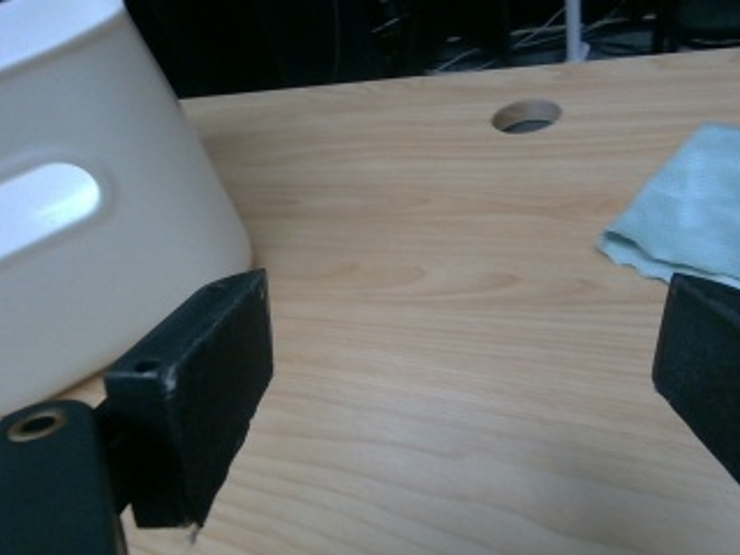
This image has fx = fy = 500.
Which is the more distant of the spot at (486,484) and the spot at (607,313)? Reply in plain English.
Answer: Comparing the spot at (607,313) and the spot at (486,484), the more distant object is the spot at (607,313).
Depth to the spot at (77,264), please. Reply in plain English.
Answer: From the lens, the spot at (77,264) is about 238 mm away.
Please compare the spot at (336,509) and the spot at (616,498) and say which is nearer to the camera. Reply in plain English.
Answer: When the spot at (336,509) and the spot at (616,498) are compared by distance to the camera, the closer is the spot at (616,498).
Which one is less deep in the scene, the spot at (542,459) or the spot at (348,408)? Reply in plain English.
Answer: In the comparison between the spot at (542,459) and the spot at (348,408), the closer to the camera is the spot at (542,459).
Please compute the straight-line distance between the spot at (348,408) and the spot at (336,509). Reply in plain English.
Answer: The distance separating the spot at (348,408) and the spot at (336,509) is roughly 43 mm.
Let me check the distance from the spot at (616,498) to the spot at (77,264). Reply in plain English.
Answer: The straight-line distance between the spot at (616,498) and the spot at (77,264) is 240 mm.
